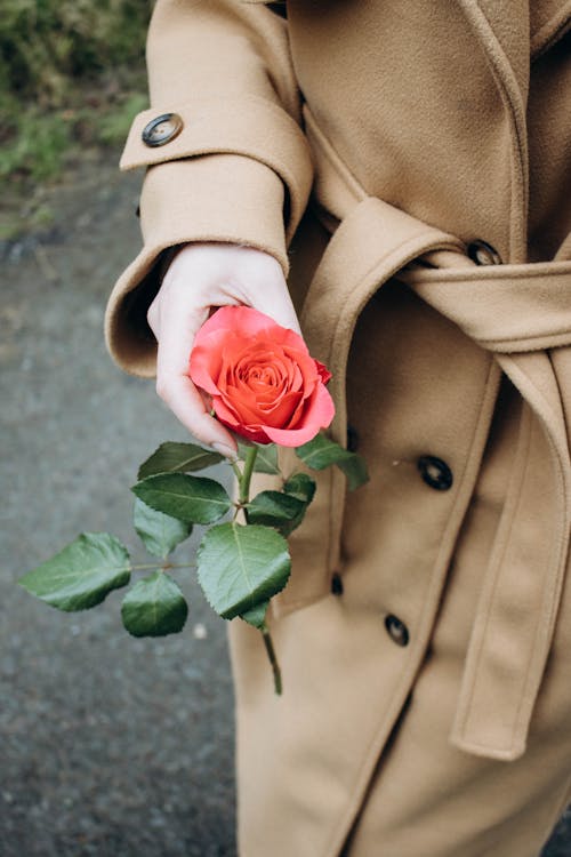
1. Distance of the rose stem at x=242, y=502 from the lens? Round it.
78 cm.
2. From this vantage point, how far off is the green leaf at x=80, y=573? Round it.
84 cm.
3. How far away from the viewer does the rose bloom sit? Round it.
67 cm.
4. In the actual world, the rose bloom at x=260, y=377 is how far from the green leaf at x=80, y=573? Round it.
25 cm.
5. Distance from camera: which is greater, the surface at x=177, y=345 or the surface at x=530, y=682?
The surface at x=530, y=682.
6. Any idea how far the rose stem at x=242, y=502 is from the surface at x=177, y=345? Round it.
11 cm.
